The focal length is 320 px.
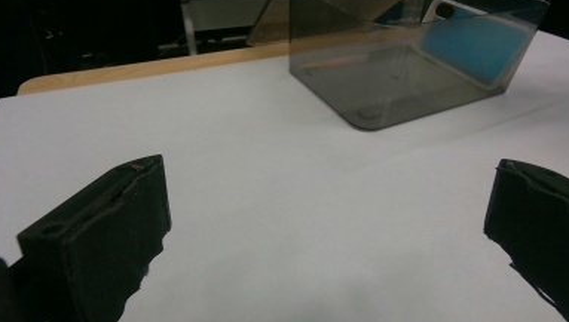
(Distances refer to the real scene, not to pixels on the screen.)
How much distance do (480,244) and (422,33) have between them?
0.549 ft

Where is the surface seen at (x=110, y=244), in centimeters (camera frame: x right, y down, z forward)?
(-3.4, 1.6, 6.5)

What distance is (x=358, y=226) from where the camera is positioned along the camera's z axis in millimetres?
218

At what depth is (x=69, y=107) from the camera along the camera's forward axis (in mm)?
330

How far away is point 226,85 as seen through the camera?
375mm

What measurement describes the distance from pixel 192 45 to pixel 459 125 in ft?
5.115

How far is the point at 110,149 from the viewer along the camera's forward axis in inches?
11.02

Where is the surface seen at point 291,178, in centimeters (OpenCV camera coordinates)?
(0.6, 1.4, 25.4)

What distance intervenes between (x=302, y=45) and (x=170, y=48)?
5.433 feet

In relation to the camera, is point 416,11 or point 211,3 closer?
point 416,11

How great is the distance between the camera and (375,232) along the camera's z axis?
0.701 feet

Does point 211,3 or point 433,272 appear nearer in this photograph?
point 433,272

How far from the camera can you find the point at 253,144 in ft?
0.944

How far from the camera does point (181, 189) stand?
24.4cm

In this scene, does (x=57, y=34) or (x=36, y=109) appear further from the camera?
(x=57, y=34)

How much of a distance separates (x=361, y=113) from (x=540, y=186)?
0.231 meters

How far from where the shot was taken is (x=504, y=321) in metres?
0.169
